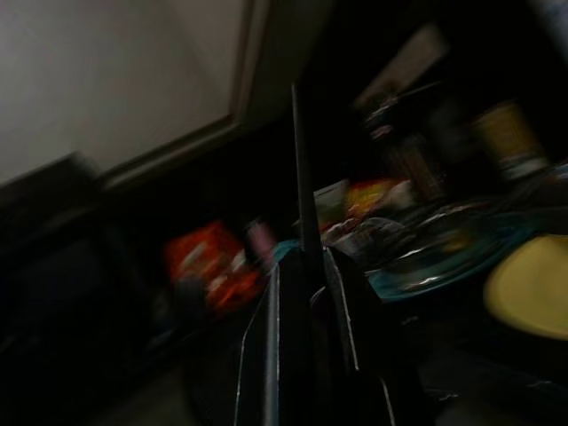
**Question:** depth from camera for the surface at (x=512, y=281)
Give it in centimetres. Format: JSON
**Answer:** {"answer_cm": 30.6}

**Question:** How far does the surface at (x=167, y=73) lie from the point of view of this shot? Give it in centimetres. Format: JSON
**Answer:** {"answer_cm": 89.3}

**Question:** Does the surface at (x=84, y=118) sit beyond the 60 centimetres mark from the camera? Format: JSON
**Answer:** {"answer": true}

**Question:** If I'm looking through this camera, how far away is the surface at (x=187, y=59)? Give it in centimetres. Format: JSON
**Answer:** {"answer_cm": 90.0}

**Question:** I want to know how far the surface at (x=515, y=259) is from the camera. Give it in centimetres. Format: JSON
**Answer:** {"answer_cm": 33.3}

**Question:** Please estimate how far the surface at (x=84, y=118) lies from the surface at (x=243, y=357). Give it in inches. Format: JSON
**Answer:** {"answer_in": 38.0}

